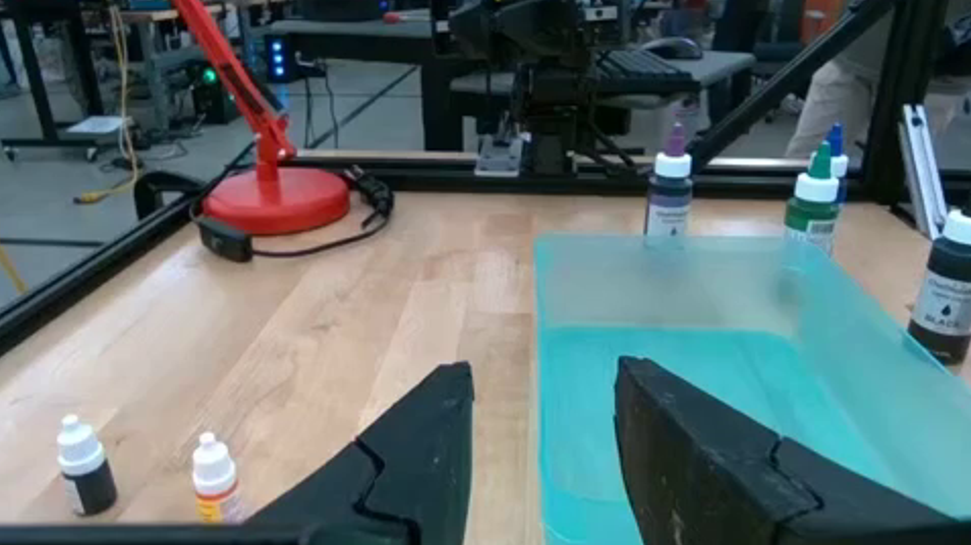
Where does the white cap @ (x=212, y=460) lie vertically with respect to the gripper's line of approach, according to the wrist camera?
12.0 centimeters down
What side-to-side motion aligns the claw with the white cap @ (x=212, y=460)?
12.3 centimeters to the left
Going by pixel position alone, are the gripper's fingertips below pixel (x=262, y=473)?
no
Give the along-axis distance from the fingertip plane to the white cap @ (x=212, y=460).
roughly 13.6 centimeters
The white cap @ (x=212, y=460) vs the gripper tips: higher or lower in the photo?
lower
